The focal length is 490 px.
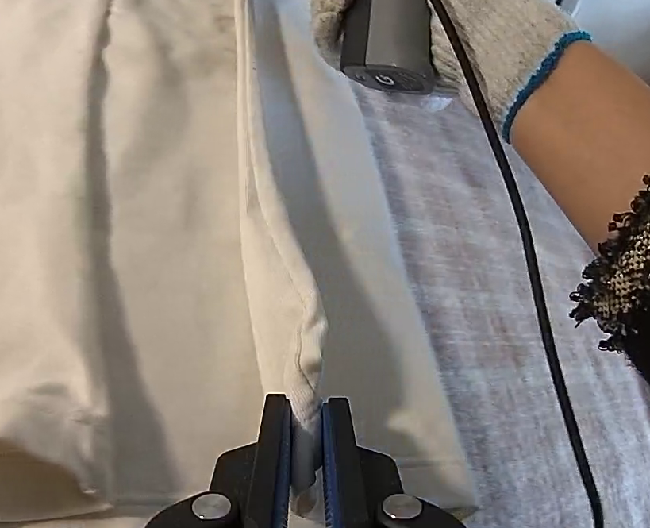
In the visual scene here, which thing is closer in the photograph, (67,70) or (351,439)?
(351,439)

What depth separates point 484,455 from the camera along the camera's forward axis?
0.518 ft

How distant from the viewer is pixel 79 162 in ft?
0.451

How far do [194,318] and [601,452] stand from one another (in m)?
0.188

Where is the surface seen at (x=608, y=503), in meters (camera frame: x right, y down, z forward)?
(0.129, 0.105, 0.173)

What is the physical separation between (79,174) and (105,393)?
2.77 inches

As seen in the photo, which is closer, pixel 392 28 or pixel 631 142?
pixel 631 142

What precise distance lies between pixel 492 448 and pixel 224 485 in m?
0.116

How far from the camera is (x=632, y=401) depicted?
0.223 metres

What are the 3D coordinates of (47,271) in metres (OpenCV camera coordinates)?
(-0.073, 0.001, 0.115)

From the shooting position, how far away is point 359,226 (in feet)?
0.607

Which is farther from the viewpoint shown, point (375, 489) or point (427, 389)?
point (427, 389)

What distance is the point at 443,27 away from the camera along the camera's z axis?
6.12 inches

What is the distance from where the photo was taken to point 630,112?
0.126 m

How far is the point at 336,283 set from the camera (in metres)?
0.162

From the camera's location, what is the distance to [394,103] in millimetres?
271

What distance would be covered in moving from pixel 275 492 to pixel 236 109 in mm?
150

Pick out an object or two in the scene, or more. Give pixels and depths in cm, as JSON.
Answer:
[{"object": "cream cotton shirt", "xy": [48, 231], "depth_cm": 12.1}]
